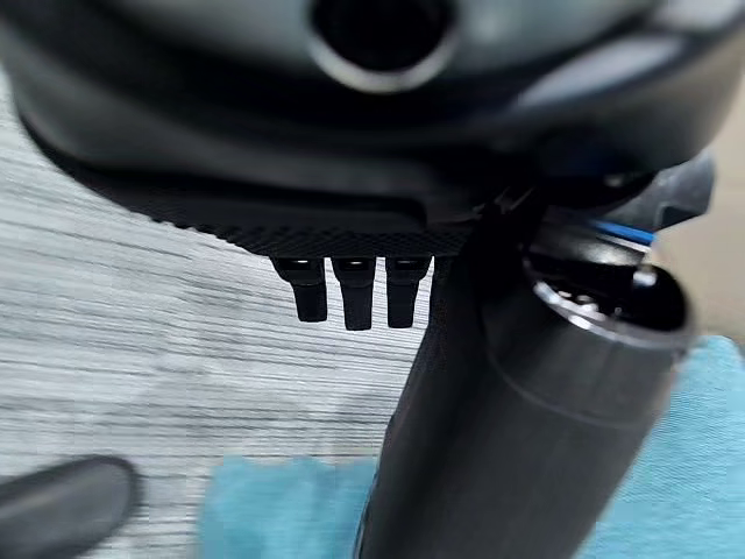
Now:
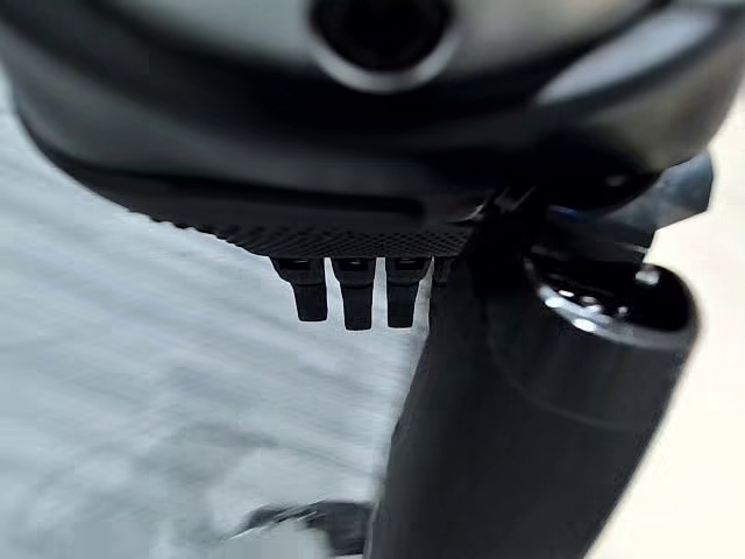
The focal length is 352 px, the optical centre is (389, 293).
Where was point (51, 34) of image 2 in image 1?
on the gripper
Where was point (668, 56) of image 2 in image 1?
on the gripper
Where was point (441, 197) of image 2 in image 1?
on the gripper
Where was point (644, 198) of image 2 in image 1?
on the gripper
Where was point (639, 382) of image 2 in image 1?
on the gripper
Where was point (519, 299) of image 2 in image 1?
on the gripper
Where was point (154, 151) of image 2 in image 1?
on the gripper
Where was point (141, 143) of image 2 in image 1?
on the gripper
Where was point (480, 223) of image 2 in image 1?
on the gripper
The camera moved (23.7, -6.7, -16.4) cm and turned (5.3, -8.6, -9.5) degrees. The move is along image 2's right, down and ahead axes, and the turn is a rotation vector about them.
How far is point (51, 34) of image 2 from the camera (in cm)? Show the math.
Match in image 1: it moves with the camera, so can't triangulate
Estimated depth ≈ 4.3 cm
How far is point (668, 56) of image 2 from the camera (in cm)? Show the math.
Match in image 1: it moves with the camera, so can't triangulate
Estimated depth ≈ 4.5 cm
